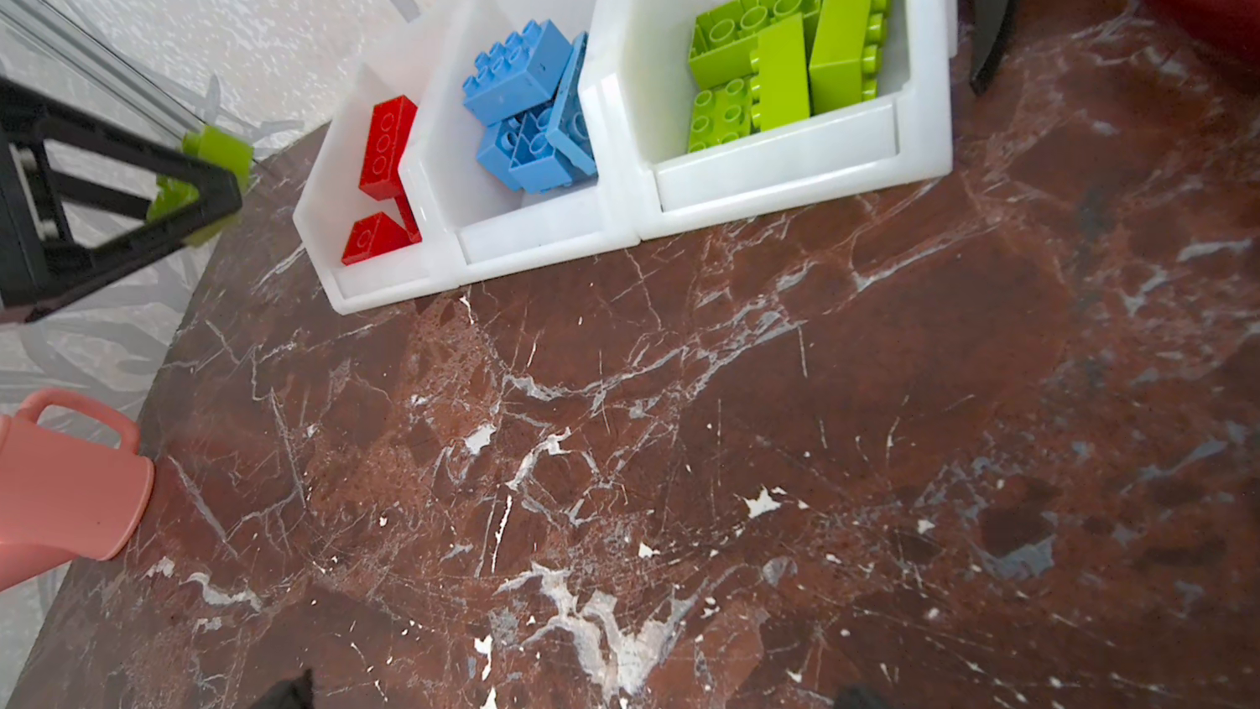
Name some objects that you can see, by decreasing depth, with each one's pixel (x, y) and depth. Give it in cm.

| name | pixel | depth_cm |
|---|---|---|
| red toy block | [392, 121] | 41.1 |
| white divided bin | [331, 200] | 39.3 |
| red toy block | [377, 234] | 38.0 |
| blue toy block | [498, 144] | 32.6 |
| blue toy block | [536, 164] | 30.3 |
| blue toy block | [565, 128] | 28.9 |
| light blue plastic object | [520, 73] | 28.5 |

